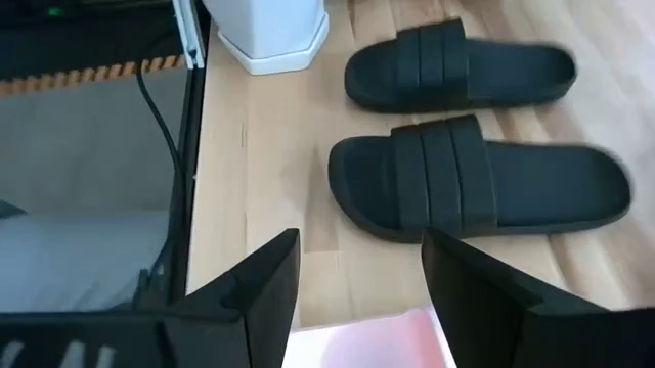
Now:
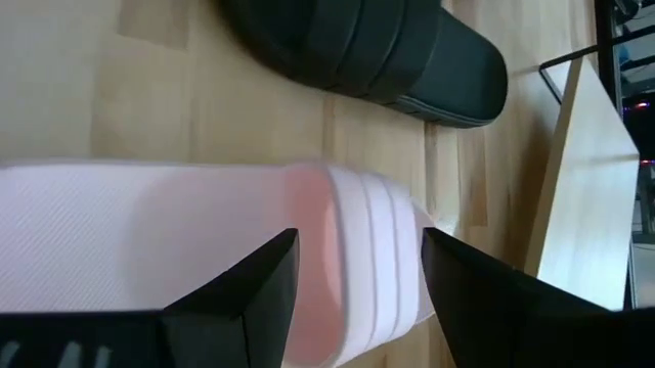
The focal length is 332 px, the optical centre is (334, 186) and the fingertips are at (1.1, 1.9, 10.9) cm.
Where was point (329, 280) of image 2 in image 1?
out of view
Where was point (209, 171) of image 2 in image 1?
[358, 323]
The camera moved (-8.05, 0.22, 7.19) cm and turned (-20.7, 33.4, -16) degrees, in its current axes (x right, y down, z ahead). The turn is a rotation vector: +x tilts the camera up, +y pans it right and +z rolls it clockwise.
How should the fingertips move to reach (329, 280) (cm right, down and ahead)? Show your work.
In image 1: out of view, so can't triangulate
Estimated depth ≈ 14.6 cm
Right of the camera = (x - centre x) * depth / focal length = (329 - 334) * 14.6 / 332 = -0.2 cm
Down from the camera = (y - centre y) * depth / focal length = (280 - 186) * 14.6 / 332 = 4.1 cm
From the fingertips = (right, down, depth) - fingertips = (-0.2, 4.1, 14.6) - (1.1, 1.9, 10.9) = (-1.3, 2.2, 3.7) cm
If I closed now, would that point be between the fingertips? no
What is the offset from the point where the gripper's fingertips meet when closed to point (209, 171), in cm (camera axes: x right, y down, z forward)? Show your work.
In image 1: (358, 323)
Lens distortion: small
With the camera's turn undone = (358, 323) rotated by (20.7, -33.4, 16) degrees = (128, 177)
Disparity in x = 128 - 209 = -81 px
Pixels from centre = 128 - 334 = -206 px
Depth = (focal length * move right - pixels from centre * move ahead) / disparity = (332 * (-8.05) - (-206) * 7.19) / (-81) = (-2672.6 - (-1481.14)) / (-81) = -1191.46 / (-81) = 14.7 cm
Right of the camera = (x - centre x) * depth / focal length = (209 - 334) * 14.7 / 332 = -5.5 cm
Down from the camera = (y - centre y) * depth / focal length = (171 - 186) * 14.7 / 332 = -0.7 cm
From the fingertips = (right, down, depth) - fingertips = (-5.5, -0.7, 14.7) - (1.1, 1.9, 10.9) = (-6.6, -2.6, 3.8) cm
If I closed now, would that point be between the fingertips? no
